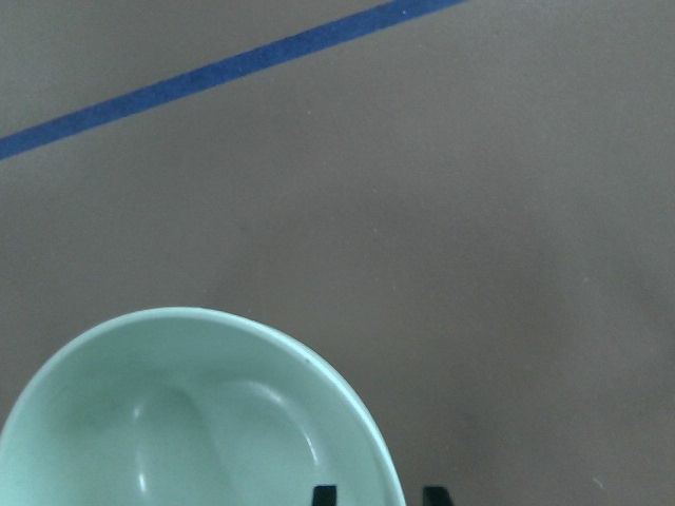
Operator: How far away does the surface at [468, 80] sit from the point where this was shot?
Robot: 0.187 m
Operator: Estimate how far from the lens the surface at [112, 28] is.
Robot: 0.218 m
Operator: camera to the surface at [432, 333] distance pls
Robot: 0.185 m
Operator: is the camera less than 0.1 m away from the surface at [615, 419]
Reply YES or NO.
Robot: NO
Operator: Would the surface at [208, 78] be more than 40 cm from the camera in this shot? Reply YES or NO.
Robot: NO
